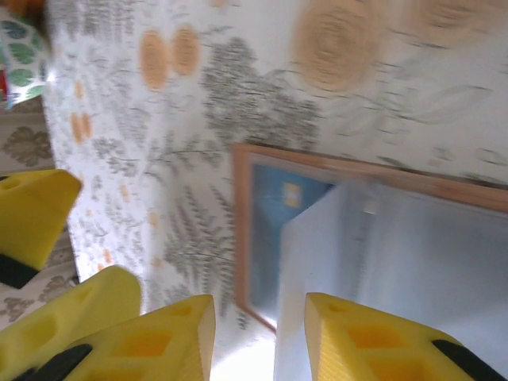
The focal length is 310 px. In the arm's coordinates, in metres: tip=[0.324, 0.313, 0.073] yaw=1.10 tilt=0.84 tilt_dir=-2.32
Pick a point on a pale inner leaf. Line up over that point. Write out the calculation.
Pale inner leaf: at (398, 262)
Going straight down, the gripper lands at: (358, 250)
Gap right in the image ≈ 0.017 m
Gap up in the image ≈ 0.001 m
Image right, in the arm's axes = (cos(yaw), sin(yaw)) = (cos(1.10), sin(1.10)) = (0.454, 0.891)
Image up, in the arm's axes = (-sin(yaw), cos(yaw)) = (-0.891, 0.454)
Move = gap right · image right + gap up · image up = 0.017 · (0.454, 0.891) + 0.001 · (-0.891, 0.454) = (0.007, 0.016) m
Target = tip + move = (0.324, 0.313) + (0.007, 0.016) = (0.331, 0.329) m
Distance to move = √(0.007² + 0.016²) = 0.017 m
Already lined up (within 0.02 m)? 0.017 < 0.02, so yes
